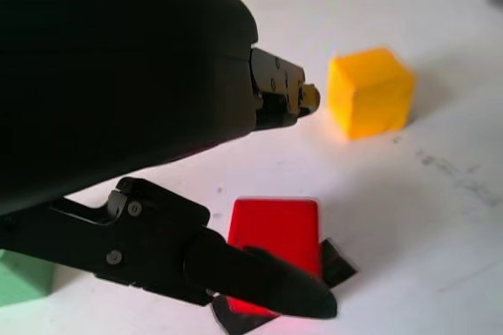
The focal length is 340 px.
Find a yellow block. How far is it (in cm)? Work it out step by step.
Location: (370, 86)
Edge pixels: (363, 52), (379, 133)
Size in the image = √((379 - 363)² + (133 - 52)²) = 83 px
Real size ≈ 5.6 cm
Distance = focal length · real size / size in the image = 340 · 5.6 / 83 = 22.9 cm
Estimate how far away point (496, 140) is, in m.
0.232
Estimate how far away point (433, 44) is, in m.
0.296
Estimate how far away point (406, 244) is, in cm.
19.9
